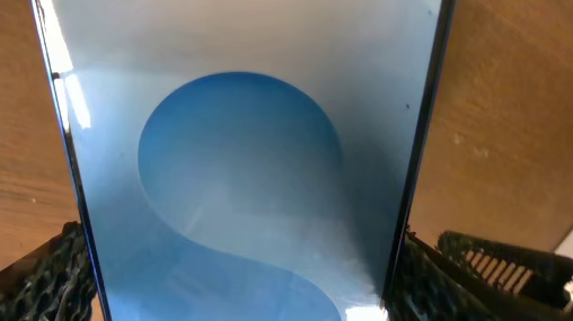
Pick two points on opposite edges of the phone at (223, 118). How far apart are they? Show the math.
Actual size ≈ 7.5 cm
Edge pixels: (59, 118), (428, 118)
Size in the image = 428 − 59 = 369 px
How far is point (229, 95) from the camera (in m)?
0.073
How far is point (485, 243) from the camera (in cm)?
26.3
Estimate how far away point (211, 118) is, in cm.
7.5
